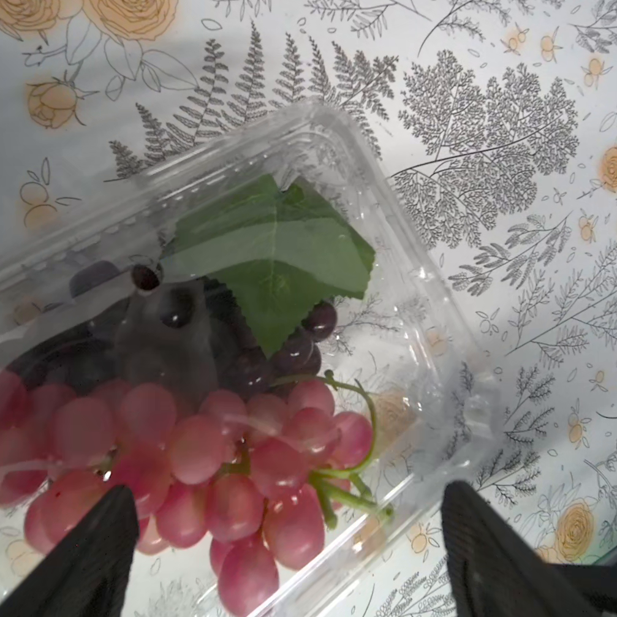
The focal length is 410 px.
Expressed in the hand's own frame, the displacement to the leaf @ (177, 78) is 0.048 m left, 0.075 m up and 0.140 m forward.
